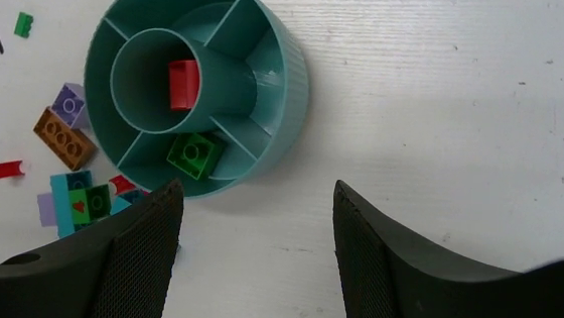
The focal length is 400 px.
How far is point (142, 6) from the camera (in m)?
0.282
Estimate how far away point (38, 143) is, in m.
0.412
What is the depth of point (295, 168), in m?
0.332
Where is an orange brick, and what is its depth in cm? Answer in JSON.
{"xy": [73, 146], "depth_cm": 39.2}
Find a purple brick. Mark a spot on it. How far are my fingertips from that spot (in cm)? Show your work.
Where the fingertips would meet: pixel (256, 189), depth ~ 14.9 cm
Purple brick: pixel (67, 106), depth ~ 37.7 cm
Ahead = object depth - fingertip depth = 37.7 - 14.9 = 22.8 cm
Right of the fingertips ~ -19.1 cm
Down from the fingertips ~ -5.4 cm
Distance = sqrt(ahead**2 + right**2 + down**2) = sqrt(22.8**2 + (-19.1)**2 + (-5.4)**2) = 30.2 cm
